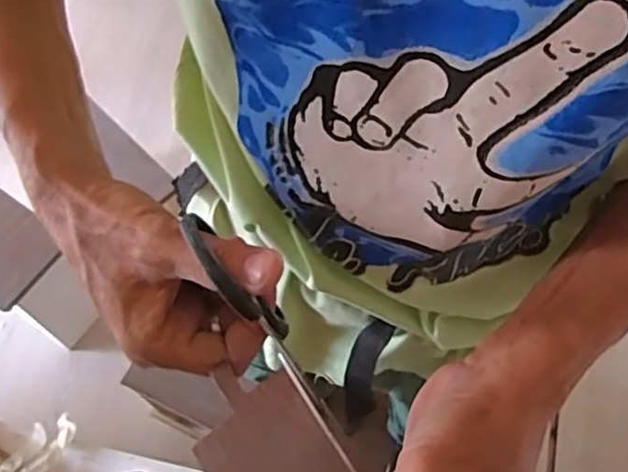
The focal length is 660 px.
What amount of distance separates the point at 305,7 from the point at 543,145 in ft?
0.33

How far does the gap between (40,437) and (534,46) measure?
95.8 cm

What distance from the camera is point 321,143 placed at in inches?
12.00

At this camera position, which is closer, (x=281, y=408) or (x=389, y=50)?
(x=389, y=50)

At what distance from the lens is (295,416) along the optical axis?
10.96 inches

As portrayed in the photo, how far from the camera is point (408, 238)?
1.056 ft

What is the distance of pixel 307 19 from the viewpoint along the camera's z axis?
24.8cm

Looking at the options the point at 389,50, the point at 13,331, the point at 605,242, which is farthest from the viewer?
the point at 13,331

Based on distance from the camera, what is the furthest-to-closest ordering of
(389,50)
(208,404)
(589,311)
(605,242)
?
(208,404) > (605,242) > (589,311) > (389,50)

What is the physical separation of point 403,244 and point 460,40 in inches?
4.82

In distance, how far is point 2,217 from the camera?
1.48 metres

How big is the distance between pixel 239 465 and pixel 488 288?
0.19 metres

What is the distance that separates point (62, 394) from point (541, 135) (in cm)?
176.5

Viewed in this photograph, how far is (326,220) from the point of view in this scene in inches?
13.25

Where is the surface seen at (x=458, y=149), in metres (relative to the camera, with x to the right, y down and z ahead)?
(0.058, -0.034, 0.268)

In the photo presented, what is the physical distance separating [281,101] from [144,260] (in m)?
0.09

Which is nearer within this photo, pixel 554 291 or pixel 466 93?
pixel 466 93

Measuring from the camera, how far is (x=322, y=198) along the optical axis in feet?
1.07

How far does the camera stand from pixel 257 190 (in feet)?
1.23

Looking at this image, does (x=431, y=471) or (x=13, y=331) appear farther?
(x=13, y=331)

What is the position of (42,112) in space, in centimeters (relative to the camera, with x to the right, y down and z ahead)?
(-13.0, -5.8, 32.6)

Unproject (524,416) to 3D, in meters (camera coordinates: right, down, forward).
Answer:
(0.082, 0.071, 0.253)

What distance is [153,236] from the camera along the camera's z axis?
0.29 metres
